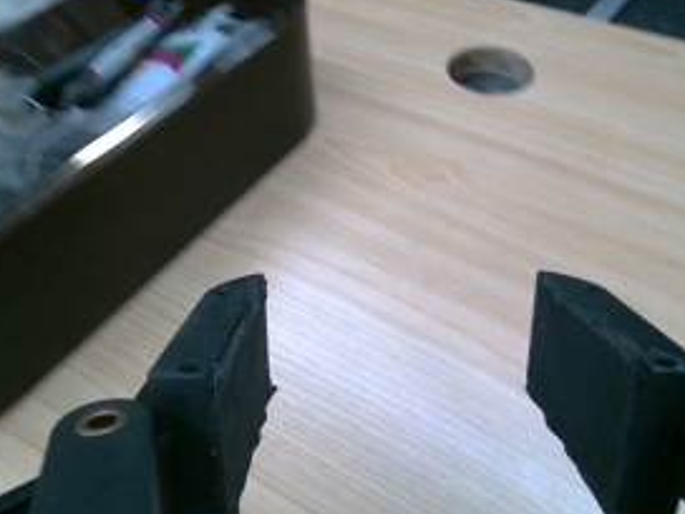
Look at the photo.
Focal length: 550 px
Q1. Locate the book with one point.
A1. book not visible

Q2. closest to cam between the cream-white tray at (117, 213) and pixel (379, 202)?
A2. not in the image

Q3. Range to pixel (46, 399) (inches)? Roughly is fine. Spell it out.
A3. eight inches

